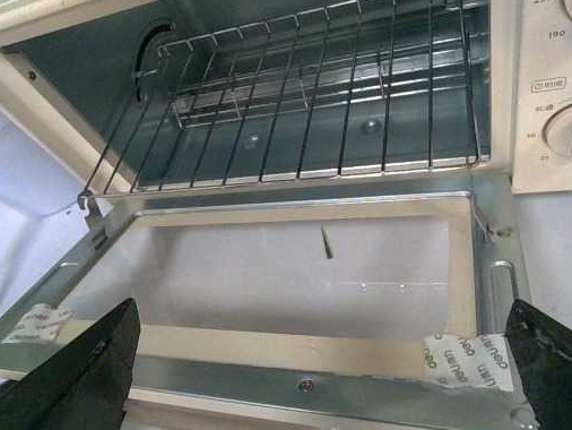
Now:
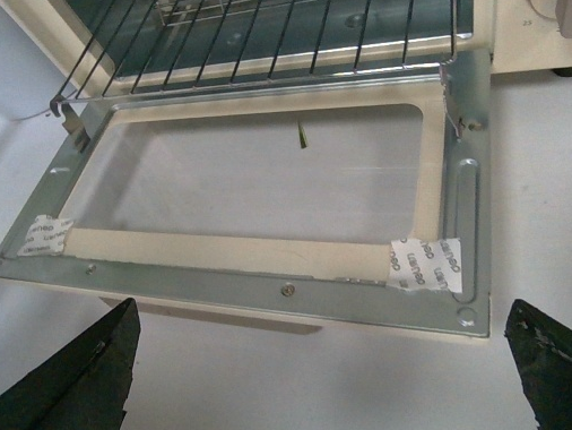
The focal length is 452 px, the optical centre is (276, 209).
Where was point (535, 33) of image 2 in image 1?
[553, 166]
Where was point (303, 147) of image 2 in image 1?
[329, 258]
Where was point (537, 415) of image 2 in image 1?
on the gripper
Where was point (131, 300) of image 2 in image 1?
on the gripper
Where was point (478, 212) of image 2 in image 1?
hidden
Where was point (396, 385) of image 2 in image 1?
out of view
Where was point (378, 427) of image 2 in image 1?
out of view
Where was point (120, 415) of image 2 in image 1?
on the gripper
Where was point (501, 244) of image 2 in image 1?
hidden
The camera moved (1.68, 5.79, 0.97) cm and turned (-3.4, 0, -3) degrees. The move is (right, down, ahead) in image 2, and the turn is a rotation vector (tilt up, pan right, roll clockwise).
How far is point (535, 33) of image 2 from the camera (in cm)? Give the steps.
Same point in image 1: (553, 166)
Lens distortion: small
Corrected for the turn = (553, 166) rotated by (3.4, 0, 3) degrees = (557, 153)
Shift in y = 153 - 33 = 120 px
Pixels from centre = 153 - 209 = -56 px
Depth = (focal length * move down - pixels from centre * move ahead) / shift = (452 * 5.79 - (-56) * 0.97) / 120 = (2617.08 - (-54.32)) / 120 = 2671.4 / 120 = 22.3 cm
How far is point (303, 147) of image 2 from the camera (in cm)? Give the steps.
Same point in image 1: (329, 258)
Lens distortion: small
Corrected for the turn = (329, 258) rotated by (3.4, 0, 3) degrees = (327, 234)
Shift in y = 234 - 147 = 87 px
Pixels from centre = 234 - 209 = 25 px
Depth = (focal length * move down - pixels from centre * move ahead) / shift = (452 * 5.79 - 25 * 0.97) / 87 = (2617.08 - 24.25) / 87 = 2592.83 / 87 = 29.8 cm
